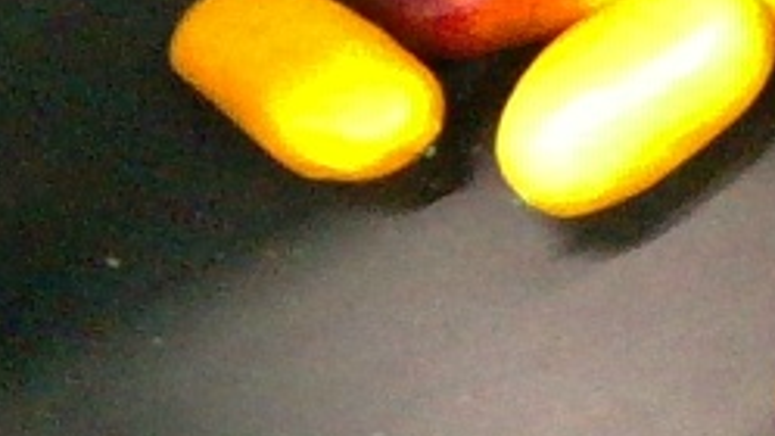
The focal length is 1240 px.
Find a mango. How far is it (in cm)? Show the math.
Pixel: (636, 79)
Edge pixels: (501, 175), (766, 11)
Size in pixels = √((766 - 501)² + (175 - 11)²) = 312 px
True size ≈ 10.1 cm
Depth = focal length · true size / size in pixels = 1240 · 10.1 / 312 = 40.1 cm
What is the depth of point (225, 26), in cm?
45.5
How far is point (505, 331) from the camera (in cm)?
42.0
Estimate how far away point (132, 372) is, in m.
0.454
